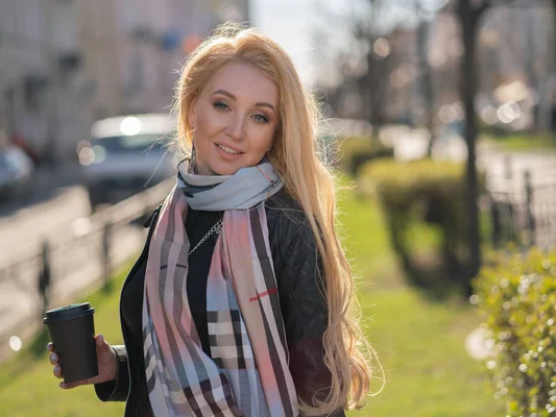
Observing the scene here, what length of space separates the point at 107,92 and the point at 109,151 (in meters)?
35.0

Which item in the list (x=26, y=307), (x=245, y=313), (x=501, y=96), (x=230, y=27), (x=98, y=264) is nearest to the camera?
(x=245, y=313)

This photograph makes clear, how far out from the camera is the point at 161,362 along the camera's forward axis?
98.1 inches

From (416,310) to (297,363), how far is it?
7.07 meters

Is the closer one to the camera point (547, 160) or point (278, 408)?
point (278, 408)

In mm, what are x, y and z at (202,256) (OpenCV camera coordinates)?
(-187, 121, 2552)

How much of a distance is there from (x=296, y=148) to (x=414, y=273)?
9.05 metres

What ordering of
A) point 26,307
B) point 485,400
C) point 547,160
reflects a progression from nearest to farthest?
point 485,400 < point 26,307 < point 547,160

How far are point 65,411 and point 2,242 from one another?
10.9 metres

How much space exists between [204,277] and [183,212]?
218 millimetres

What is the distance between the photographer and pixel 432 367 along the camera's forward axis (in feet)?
23.6

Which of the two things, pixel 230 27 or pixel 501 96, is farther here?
pixel 501 96

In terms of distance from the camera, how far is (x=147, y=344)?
2.52m

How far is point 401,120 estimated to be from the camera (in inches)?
2650

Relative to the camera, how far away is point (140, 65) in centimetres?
5884

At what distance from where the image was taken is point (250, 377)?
7.91 ft

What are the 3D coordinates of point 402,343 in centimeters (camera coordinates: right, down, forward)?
(96, 104, 791)

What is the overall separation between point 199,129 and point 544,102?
156 feet

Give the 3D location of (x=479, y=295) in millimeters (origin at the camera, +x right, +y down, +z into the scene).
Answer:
(985, 426, 5004)

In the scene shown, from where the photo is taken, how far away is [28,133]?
3998cm

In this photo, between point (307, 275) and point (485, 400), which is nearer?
point (307, 275)

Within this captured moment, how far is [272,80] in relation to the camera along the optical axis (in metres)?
2.60

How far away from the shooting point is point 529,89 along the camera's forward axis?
60451 mm
